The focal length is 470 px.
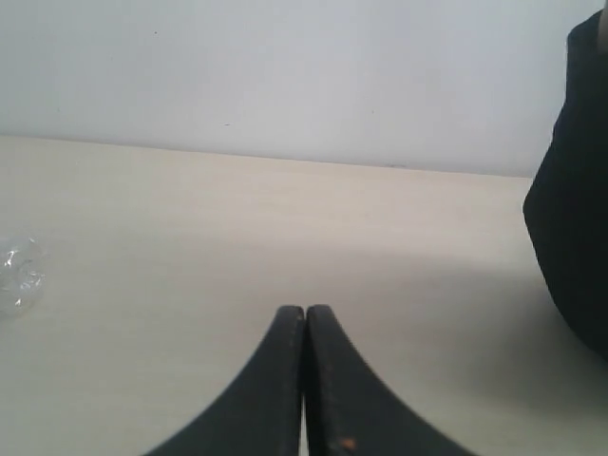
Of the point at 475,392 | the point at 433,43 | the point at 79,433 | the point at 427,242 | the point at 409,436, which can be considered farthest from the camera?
the point at 433,43

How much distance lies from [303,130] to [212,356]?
0.398m

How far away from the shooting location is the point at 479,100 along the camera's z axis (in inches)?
25.53

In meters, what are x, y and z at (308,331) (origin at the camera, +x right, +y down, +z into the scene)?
(0.001, 0.026, 0.101)

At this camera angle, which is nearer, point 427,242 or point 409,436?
point 409,436

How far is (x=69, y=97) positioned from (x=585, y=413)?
2.300ft

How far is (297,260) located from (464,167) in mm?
356

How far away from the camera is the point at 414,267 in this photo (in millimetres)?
484

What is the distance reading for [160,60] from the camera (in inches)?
25.05

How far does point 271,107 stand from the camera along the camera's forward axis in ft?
2.186

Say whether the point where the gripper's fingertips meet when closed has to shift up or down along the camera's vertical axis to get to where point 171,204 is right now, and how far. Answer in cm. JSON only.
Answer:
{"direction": "up", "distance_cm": 3.9}

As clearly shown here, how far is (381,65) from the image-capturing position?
0.627 metres

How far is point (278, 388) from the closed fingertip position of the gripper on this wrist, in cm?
4.2

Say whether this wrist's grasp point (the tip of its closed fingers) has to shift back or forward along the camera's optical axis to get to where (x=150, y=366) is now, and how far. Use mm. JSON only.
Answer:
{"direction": "forward", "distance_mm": 235}

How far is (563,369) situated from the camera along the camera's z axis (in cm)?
38.4

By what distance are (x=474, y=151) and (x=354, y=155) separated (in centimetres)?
17.5

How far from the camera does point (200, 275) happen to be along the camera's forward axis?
1.474 ft

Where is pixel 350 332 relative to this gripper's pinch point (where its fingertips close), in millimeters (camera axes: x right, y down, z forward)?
(39, 71, 280)

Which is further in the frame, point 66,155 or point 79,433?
point 66,155

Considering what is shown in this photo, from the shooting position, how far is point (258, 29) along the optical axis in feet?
1.998

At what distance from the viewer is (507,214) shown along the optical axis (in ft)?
1.946

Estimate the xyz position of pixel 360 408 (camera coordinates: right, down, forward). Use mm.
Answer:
(9, 31, 73)

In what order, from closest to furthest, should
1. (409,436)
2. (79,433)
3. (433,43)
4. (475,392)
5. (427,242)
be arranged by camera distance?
1. (409,436)
2. (79,433)
3. (475,392)
4. (427,242)
5. (433,43)

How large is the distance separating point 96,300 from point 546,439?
36.7cm

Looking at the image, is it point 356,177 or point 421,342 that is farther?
point 356,177

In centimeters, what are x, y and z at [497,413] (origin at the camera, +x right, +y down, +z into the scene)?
(14.1, 14.8, 34.3)

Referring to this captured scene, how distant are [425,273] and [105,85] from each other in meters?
0.499
